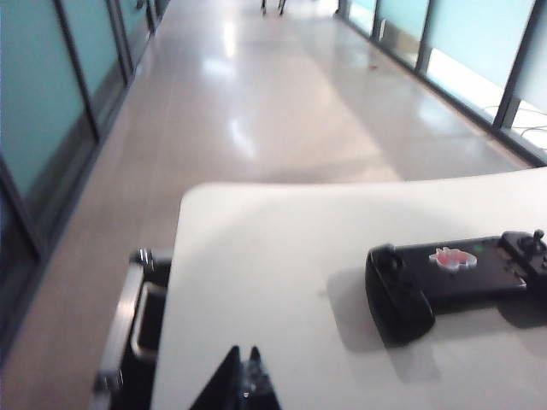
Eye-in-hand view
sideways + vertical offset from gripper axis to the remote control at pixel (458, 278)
right 0.197 m, down 0.191 m
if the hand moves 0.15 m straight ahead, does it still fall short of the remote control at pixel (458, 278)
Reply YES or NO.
YES
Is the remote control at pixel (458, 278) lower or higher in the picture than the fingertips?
higher
